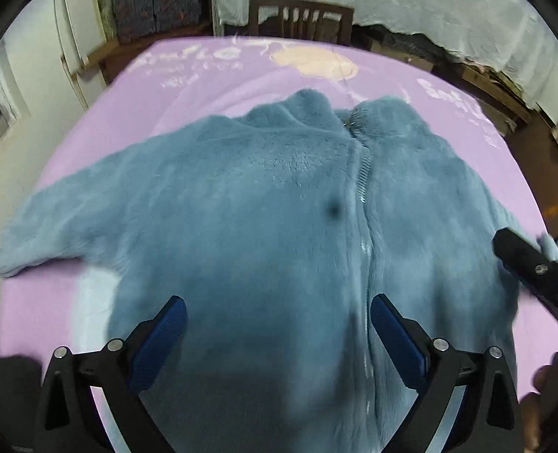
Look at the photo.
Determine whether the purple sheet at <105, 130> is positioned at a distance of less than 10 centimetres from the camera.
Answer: no
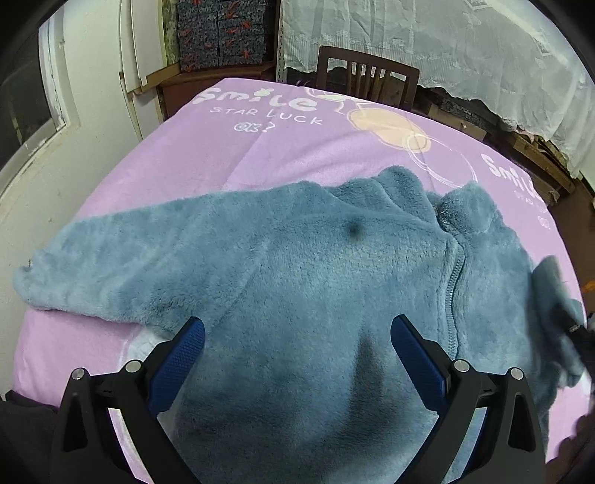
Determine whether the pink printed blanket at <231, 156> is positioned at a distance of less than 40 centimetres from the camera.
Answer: yes
